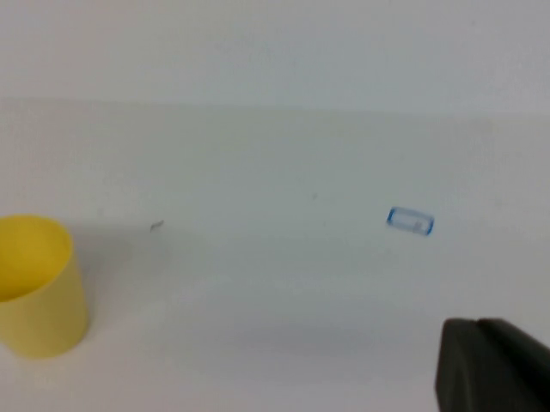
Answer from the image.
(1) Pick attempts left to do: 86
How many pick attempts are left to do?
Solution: There are 86 pick attempts left to do.
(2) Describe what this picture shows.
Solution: A pale surface holds a yellow cup-shaped container at the left and a small blue-edged rectangle at the right, with a dark object at the bottom right corner.
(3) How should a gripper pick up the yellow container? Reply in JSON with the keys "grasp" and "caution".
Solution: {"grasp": "Close gently on the outer sides, or pinch the wall at the rim", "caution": "Keep it upright and avoid squeezing too hard"}
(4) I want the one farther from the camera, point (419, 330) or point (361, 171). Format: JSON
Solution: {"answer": "point (361, 171)"}
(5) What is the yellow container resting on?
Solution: The yellow container is on the pale tabletop.
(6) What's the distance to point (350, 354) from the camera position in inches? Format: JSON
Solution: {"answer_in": 14.8}
